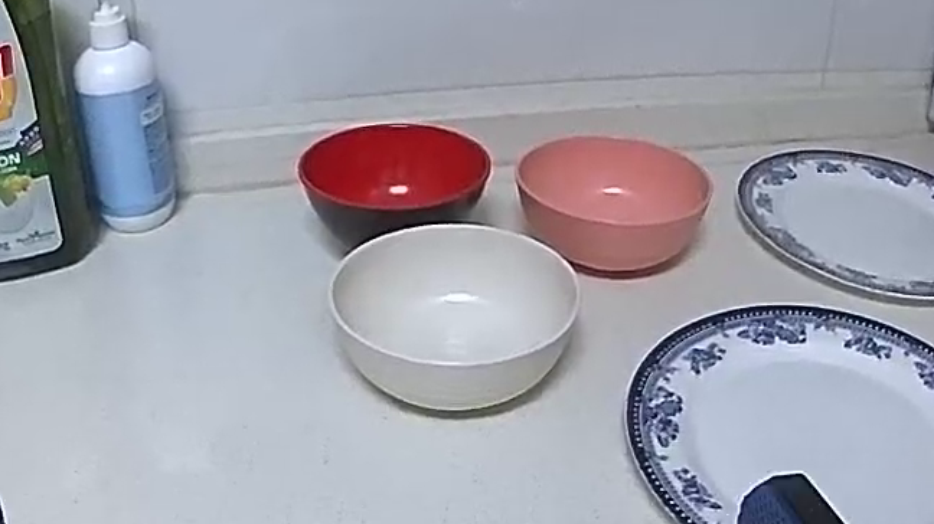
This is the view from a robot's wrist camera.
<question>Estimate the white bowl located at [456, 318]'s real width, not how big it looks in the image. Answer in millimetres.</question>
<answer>120mm</answer>
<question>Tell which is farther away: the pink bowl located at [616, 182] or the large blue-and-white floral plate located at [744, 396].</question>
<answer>the pink bowl</answer>
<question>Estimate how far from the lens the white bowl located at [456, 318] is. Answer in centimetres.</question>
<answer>48.1cm</answer>
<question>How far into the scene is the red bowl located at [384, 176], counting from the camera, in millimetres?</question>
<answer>581mm</answer>
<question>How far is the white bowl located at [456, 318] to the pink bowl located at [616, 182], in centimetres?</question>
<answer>17.3cm</answer>
